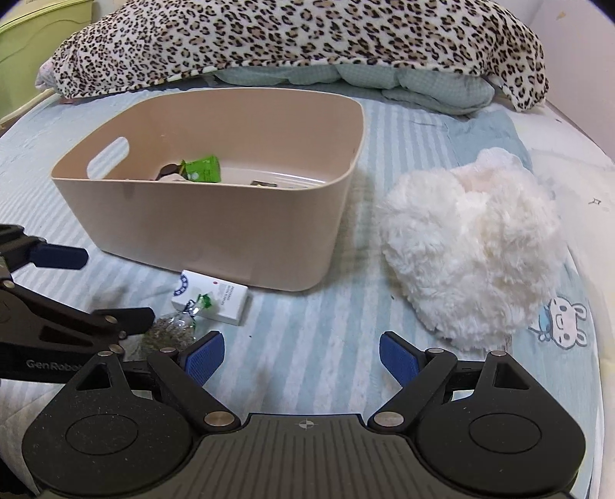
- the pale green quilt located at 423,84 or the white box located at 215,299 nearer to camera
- Looking at the pale green quilt located at 423,84 and the white box located at 215,299, the camera sits closer to the white box.
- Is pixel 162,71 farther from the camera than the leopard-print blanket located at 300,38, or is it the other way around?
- When pixel 162,71 and the leopard-print blanket located at 300,38 are compared by camera distance, the farther is pixel 162,71.
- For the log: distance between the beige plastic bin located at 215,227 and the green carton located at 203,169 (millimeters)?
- The Euclidean distance from the beige plastic bin located at 215,227 to the green carton located at 203,169 measures 206mm.
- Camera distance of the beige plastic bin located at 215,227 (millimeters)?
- The depth of the beige plastic bin located at 215,227 is 184mm.
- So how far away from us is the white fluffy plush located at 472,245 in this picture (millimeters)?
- The white fluffy plush located at 472,245 is at a depth of 180mm.
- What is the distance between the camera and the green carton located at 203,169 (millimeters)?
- In camera coordinates, the green carton located at 203,169 has a depth of 345mm.
